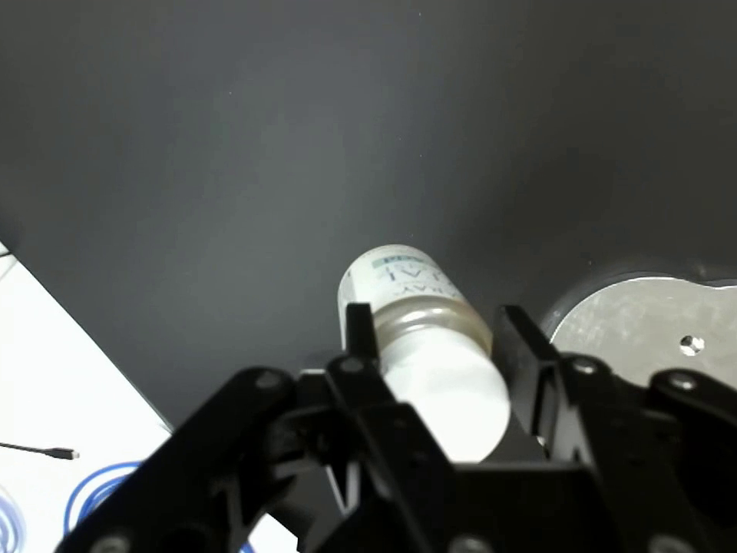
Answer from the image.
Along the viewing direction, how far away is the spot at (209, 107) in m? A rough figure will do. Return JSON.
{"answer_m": 0.44}

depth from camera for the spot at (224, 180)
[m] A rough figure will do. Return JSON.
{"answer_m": 0.45}

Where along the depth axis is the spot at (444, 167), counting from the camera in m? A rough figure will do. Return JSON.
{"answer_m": 0.43}

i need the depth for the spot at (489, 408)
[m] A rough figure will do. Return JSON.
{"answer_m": 0.16}

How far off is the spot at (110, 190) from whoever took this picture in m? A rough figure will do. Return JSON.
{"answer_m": 0.47}

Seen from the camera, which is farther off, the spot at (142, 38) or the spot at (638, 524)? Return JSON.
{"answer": "spot at (142, 38)"}

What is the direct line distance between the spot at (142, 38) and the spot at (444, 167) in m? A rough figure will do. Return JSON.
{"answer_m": 0.26}

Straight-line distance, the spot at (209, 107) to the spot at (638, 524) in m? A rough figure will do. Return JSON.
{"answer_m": 0.43}

